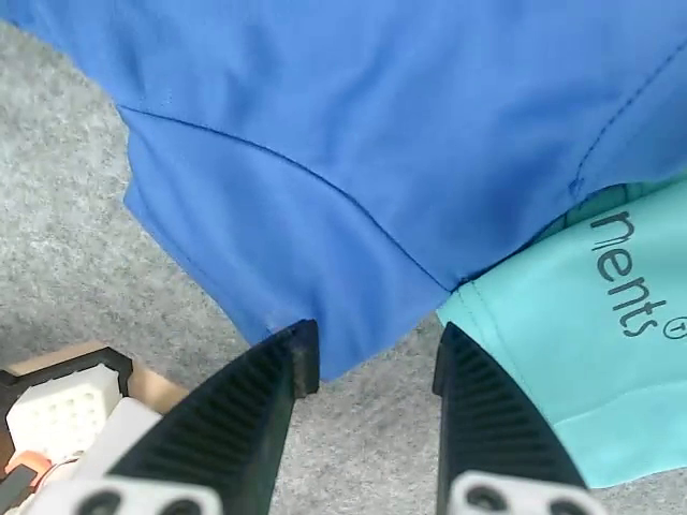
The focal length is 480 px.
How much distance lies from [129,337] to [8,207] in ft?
0.247

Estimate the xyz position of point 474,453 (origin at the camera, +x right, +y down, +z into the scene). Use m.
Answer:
(0.021, 0.034, 0.085)

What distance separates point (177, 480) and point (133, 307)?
0.161 metres

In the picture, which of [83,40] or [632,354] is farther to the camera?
[632,354]

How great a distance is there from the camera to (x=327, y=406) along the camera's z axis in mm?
244

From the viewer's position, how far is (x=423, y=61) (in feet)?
0.504

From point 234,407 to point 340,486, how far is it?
200 mm

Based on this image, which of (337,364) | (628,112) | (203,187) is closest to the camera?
(628,112)

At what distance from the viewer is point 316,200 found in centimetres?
17.5

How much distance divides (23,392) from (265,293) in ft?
0.496

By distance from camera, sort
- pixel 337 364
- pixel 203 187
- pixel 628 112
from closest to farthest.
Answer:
pixel 628 112 < pixel 203 187 < pixel 337 364

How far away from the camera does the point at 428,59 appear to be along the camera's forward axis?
15.3 cm

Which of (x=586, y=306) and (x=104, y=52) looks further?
(x=586, y=306)

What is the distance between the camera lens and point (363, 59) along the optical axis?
15.6cm

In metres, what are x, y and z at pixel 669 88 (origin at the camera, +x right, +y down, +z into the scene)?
(0.094, -0.051, 0.145)

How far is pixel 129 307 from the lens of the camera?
222 mm

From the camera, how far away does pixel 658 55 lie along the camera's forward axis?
14.2cm

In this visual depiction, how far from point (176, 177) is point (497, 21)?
0.118 meters

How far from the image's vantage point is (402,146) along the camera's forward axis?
16.4 centimetres

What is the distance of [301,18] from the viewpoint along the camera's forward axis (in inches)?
6.03

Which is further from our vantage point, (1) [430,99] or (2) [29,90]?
(2) [29,90]

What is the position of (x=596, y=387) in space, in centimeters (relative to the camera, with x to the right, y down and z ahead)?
(9.9, 5.3, 19.9)

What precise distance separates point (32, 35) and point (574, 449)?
0.870ft
